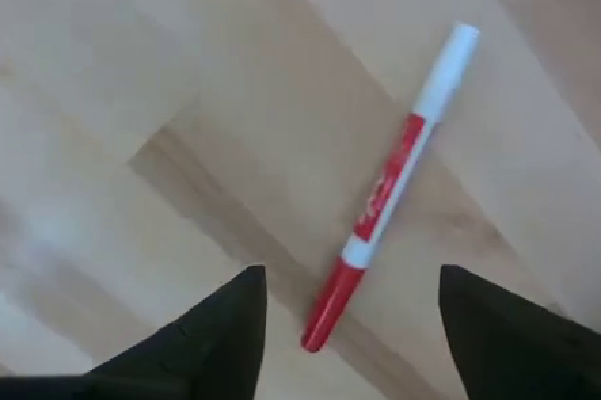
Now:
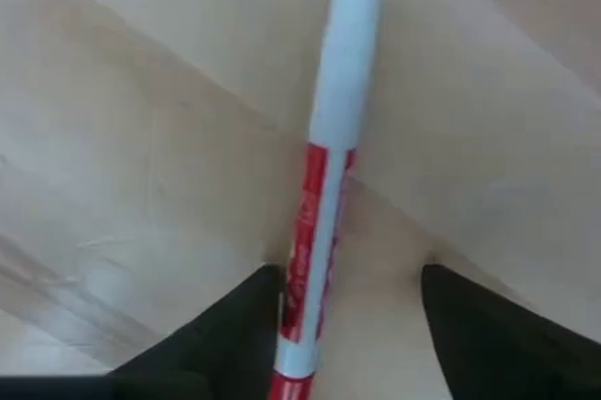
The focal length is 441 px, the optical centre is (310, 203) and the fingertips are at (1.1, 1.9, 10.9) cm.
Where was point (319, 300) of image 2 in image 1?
[390, 214]
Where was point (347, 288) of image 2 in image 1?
[406, 216]
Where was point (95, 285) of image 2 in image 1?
[235, 190]
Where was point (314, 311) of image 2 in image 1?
[384, 221]
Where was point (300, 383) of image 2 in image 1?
[356, 272]
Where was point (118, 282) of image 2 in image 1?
[253, 189]
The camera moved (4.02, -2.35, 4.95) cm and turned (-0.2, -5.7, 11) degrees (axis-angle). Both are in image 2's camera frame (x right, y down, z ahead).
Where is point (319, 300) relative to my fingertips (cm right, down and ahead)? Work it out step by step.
Same point in image 1: (390, 214)
Lens distortion: small
With the camera's turn undone = (390, 214) rotated by (0.2, 5.7, -11) degrees = (437, 193)
Disparity in x = 437 - 319 = 118 px
Pixels from centre = 437 - 310 = 127 px
Depth = (focal length × move right - pixels from centre × move ahead) / disparity = (441 × 4.02 - 127 × 4.95) / 118 = (1772.82 - 628.65) / 118 = 1144.17 / 118 = 9.7 cm
Right of the camera = (x - centre x) × depth / focal length = (319 - 310) × 9.7 / 441 = 0.2 cm
Down from the camera = (y - centre y) × depth / focal length = (300 - 203) × 9.7 / 441 = 2.1 cm
From the fingertips = (right, down, depth) - fingertips = (0.2, 2.1, 9.7) - (1.1, 1.9, 10.9) = (-0.9, 0.2, -1.2) cm
Between the fingers? yes
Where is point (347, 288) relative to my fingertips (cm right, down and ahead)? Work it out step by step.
Same point in image 1: (406, 216)
Lens distortion: small
With the camera's turn undone = (406, 216) rotated by (0.2, 5.7, -11) degrees = (453, 191)
Disparity in x = 453 - 347 = 106 px
Pixels from centre = 453 - 310 = 143 px
Depth = (focal length × move right - pixels from centre × move ahead) / disparity = (441 × 4.02 - 143 × 4.95) / 106 = (1772.82 - 707.85) / 106 = 1064.97 / 106 = 10.0 cm
Right of the camera = (x - centre x) × depth / focal length = (347 - 310) × 10.0 / 441 = 0.8 cm
Down from the camera = (y - centre y) × depth / focal length = (288 - 203) × 10.0 / 441 = 1.9 cm
From the fingertips = (right, down, depth) - fingertips = (0.8, 1.9, 10.0) - (1.1, 1.9, 10.9) = (-0.3, 0.0, -0.9) cm
Between the fingers? yes
